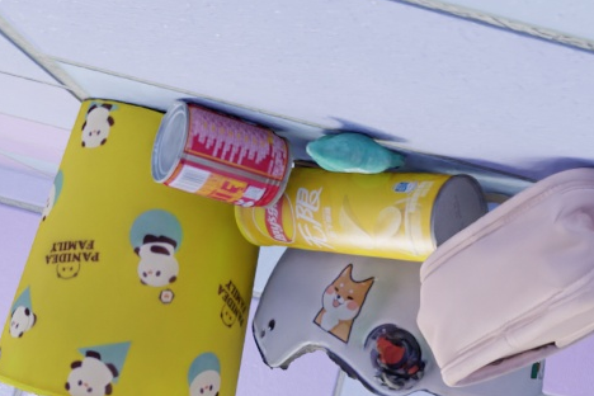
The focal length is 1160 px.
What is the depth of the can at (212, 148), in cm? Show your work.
Edge pixels: (155, 136), (287, 179)
True span across the line of sight ~ 10.8 cm
Apparent span = sqrt((287 - 155)**2 + (179 - 136)**2) = 139 px
Depth = focal length * true span / apparent span = 1160 * 10.8 / 139 = 90.1 cm
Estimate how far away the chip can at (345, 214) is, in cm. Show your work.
Edge pixels: (234, 206), (472, 222)
True span across the line of sight ~ 19.0 cm
Apparent span = sqrt((472 - 234)**2 + (222 - 206)**2) = 239 px
Depth = focal length * true span / apparent span = 1160 * 19.0 / 239 = 92.2 cm
